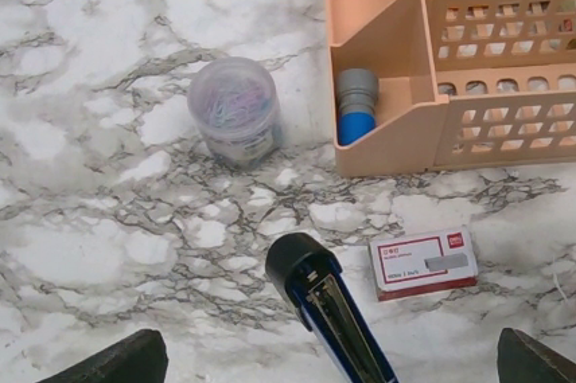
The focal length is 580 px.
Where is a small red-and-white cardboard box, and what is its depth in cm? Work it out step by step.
Position in the image: (421, 262)
Edge pixels: (374, 271), (473, 254)
Apparent span = √((473 − 374)² + (271 − 254)²) = 100 px
True span ≈ 6.7 cm
Depth = focal length × true span / apparent span = 580 × 6.7 / 100 = 38.9 cm
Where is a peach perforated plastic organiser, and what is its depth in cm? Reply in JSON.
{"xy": [536, 73], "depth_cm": 44.4}
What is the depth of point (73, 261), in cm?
40.6
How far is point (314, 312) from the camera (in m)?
0.27
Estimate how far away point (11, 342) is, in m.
0.39
